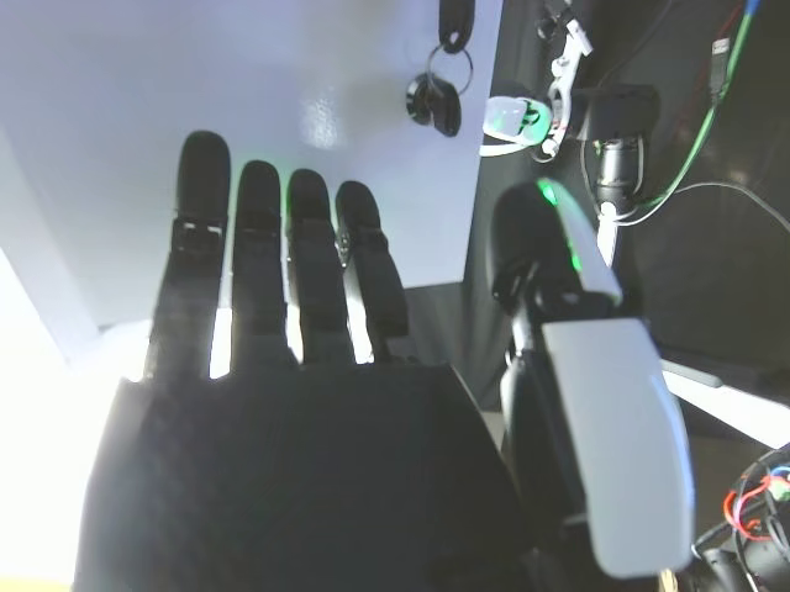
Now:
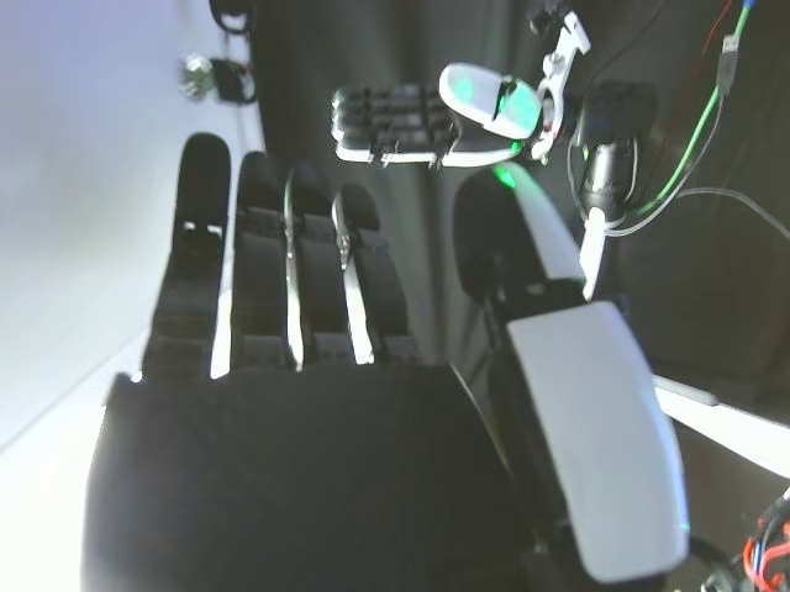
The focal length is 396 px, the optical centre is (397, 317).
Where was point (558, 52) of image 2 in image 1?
[565, 56]
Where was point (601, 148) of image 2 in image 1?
[609, 145]
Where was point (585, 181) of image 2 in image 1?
[597, 177]
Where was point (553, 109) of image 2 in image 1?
[562, 107]
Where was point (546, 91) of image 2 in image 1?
[556, 92]
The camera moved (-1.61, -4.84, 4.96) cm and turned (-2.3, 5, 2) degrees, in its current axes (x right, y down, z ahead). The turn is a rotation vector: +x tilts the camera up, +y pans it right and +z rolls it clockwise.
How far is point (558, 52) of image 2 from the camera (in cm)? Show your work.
Same point in image 1: (565, 56)
Lens distortion: too large to triangulate
Estimated depth ≈ 34.4 cm
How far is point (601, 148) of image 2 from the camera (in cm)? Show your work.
Same point in image 1: (609, 145)
Lens distortion: small
With the camera's turn undone = (609, 145) rotated by (2.3, -5, -2) degrees = (564, 127)
Parallax in x = 564 - 601 = -37 px
Pixels from centre = 564 - 397 = 167 px
Depth = (focal length * move right - pixels from centre * move ahead) / parallax = (396 * (-1.61) - 167 * 4.96) / (-37) = (-637.56 - 828.32) / (-37) = -1465.88 / (-37) = 39.6 cm
